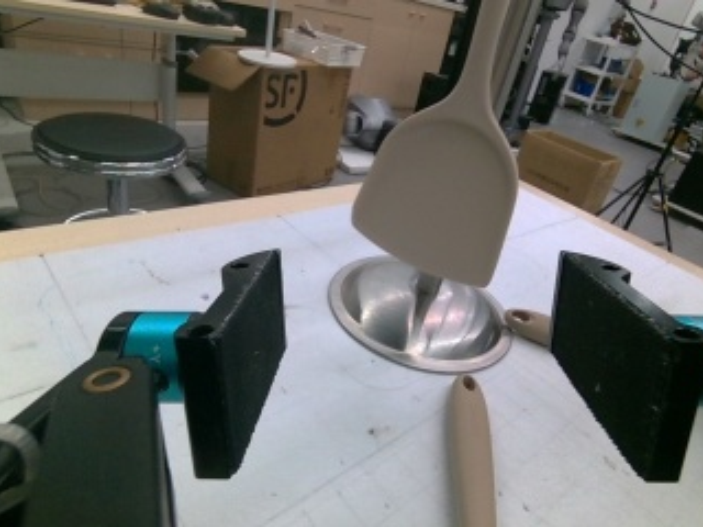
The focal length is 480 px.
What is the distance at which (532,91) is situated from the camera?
3.69m

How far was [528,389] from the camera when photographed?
0.32 meters

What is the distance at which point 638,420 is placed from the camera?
0.07m

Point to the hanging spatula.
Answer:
[447, 198]

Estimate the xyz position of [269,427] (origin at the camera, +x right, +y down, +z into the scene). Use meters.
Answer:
(-0.045, 0.089, 0.262)

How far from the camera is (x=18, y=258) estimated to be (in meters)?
0.35

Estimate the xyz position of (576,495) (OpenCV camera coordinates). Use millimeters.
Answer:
(125, 129, 257)

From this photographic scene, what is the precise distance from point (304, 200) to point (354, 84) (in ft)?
8.98

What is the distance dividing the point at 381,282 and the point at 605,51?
494.7 centimetres

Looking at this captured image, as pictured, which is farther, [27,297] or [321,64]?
[321,64]

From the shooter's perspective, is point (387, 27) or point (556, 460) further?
point (387, 27)

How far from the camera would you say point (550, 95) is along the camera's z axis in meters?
3.73

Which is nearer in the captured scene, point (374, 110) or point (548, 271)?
point (548, 271)

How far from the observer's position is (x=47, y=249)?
36.7 cm

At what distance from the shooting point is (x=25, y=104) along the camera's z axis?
2095mm

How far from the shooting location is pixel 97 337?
295 millimetres

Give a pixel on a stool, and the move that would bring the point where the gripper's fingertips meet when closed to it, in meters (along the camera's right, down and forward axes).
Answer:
[108,143], offset (-0.551, -0.273, 0.964)

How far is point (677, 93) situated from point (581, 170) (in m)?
2.65

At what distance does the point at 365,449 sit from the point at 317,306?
0.13 meters
